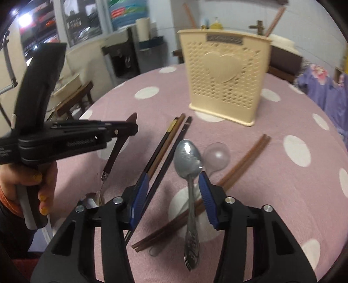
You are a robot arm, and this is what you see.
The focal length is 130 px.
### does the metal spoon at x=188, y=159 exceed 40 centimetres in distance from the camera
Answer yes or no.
No.

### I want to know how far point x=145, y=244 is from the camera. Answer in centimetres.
11.1 centimetres.

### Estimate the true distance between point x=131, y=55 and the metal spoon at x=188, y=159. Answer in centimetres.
89.4 centimetres.

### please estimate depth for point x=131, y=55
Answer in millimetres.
749 millimetres.

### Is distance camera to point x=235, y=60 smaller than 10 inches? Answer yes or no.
Yes.

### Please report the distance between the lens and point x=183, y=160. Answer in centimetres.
16.8 centimetres.

